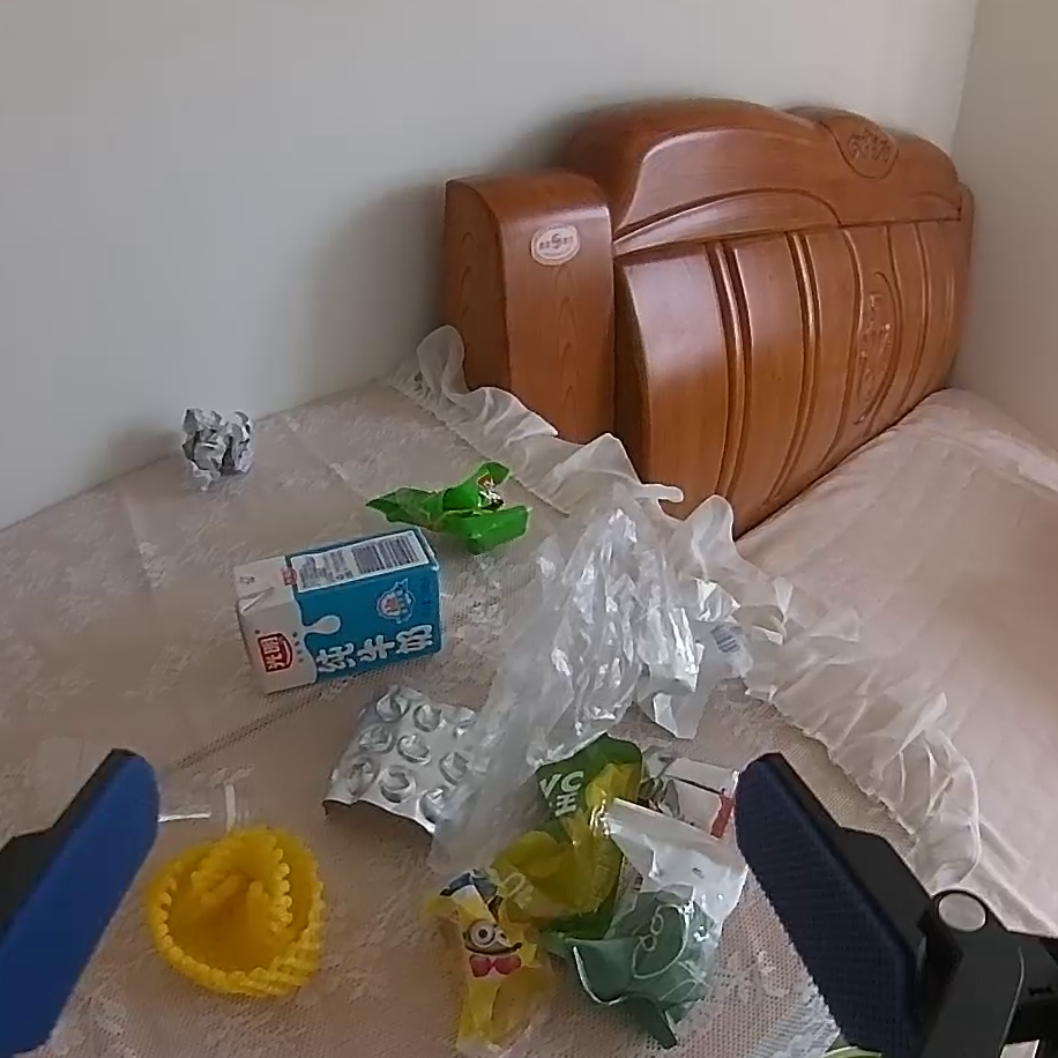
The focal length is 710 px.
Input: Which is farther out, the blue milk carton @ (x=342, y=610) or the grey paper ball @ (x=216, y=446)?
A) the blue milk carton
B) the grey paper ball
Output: B
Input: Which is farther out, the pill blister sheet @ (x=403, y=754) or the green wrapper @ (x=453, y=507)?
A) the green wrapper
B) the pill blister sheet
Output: A
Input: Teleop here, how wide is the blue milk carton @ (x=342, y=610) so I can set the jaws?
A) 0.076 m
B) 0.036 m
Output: A
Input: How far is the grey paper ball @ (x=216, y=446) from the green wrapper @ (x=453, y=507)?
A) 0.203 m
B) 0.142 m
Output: A
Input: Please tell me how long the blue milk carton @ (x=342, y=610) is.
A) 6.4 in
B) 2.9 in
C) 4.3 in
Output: C
